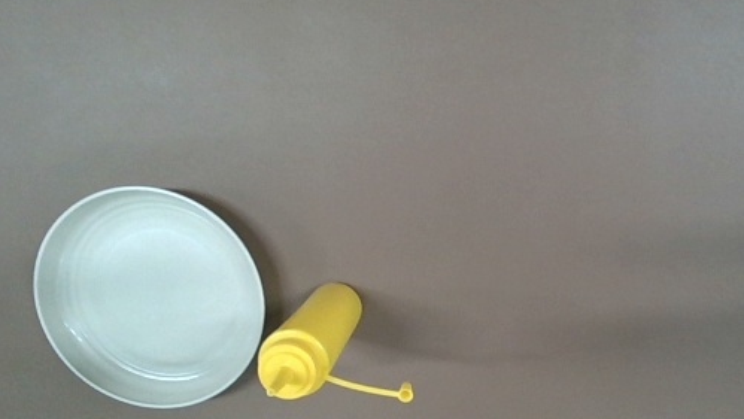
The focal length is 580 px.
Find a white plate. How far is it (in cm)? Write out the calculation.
Position in the image: (148, 290)
Opposite edges: (35, 296), (263, 296)
Apparent size = 263 − 35 = 228 px
Real size ≈ 19.6 cm
Distance from the camera = focal length × real size / apparent size = 580 × 19.6 / 228 = 49.9 cm
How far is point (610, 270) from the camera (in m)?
0.506
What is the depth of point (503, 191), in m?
0.493
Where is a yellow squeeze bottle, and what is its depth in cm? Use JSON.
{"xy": [300, 352], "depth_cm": 37.1}
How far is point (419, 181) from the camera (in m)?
0.492
